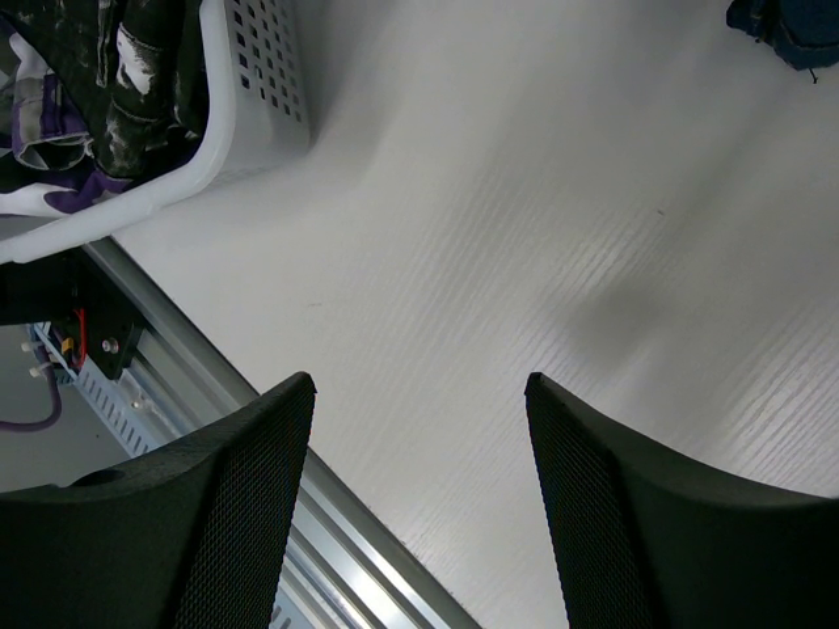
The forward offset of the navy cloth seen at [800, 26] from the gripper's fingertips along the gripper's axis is 8.5 cm.
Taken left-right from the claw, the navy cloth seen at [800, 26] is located 11.5 cm right.
